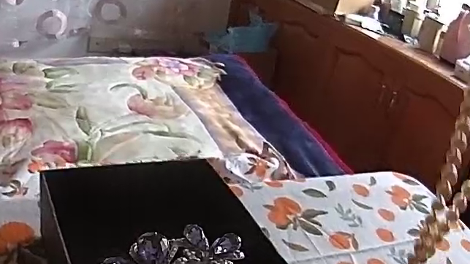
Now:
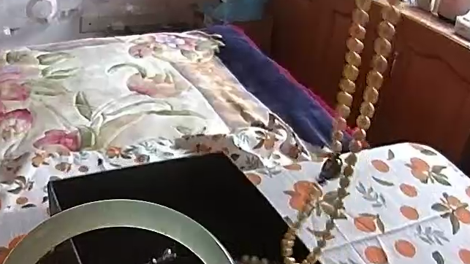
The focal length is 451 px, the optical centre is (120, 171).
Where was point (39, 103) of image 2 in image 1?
[40, 115]
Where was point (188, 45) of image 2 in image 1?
[191, 71]
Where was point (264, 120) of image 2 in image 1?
[258, 148]
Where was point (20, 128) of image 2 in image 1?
[19, 137]
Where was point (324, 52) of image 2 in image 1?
[325, 89]
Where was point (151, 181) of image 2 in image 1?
[136, 181]
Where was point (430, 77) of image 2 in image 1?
[427, 118]
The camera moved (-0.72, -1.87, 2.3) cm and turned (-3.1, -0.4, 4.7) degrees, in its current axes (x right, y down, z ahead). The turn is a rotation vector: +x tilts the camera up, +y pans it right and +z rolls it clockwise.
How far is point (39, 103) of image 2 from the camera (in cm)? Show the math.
Same point in image 1: (40, 115)
Lens distortion: small
With the camera's turn undone = (40, 115) rotated by (3.1, 0.4, -4.7) degrees = (37, 97)
Shift in y = 97 - 103 = -6 px, too small to triangulate
Estimated depth: about 104.5 cm
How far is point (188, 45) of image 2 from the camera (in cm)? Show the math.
Same point in image 1: (191, 71)
Lens distortion: too large to triangulate
Estimated depth: about 140.5 cm
